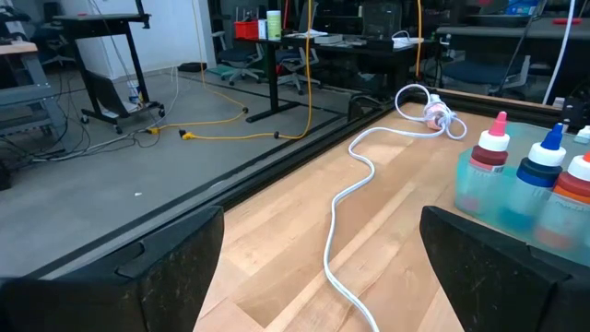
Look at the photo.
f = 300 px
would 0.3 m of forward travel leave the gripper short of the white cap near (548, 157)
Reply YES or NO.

NO.

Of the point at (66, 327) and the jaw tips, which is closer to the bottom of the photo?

The point at (66, 327).

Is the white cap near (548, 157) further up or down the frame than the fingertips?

Up.

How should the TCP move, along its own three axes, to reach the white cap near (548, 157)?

23.8 cm to the right, 3.3 cm down and 18.4 cm forward.

